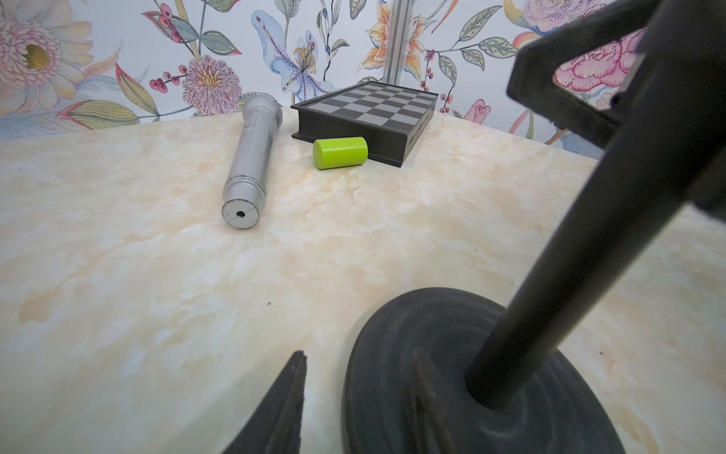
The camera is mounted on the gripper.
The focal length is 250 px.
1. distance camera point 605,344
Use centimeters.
Around 15.2 centimeters.
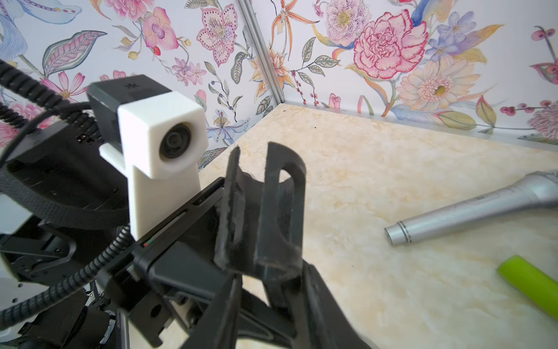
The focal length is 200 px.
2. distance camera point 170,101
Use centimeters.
Around 8.7 centimeters.
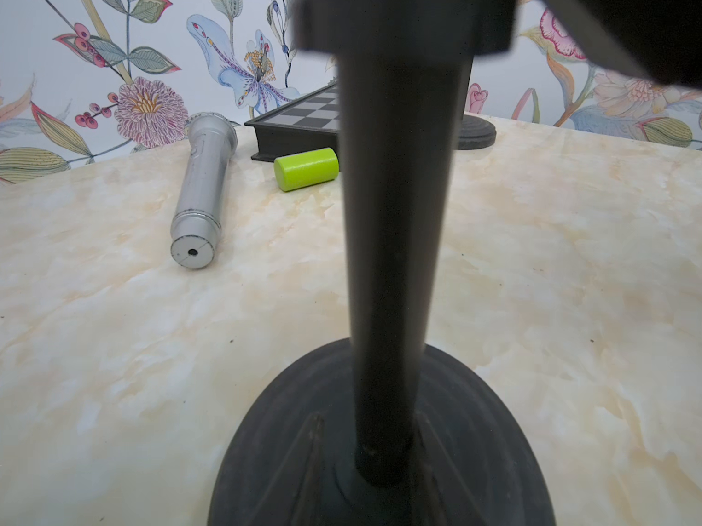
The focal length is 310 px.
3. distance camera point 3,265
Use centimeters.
Around 22.8 centimeters.
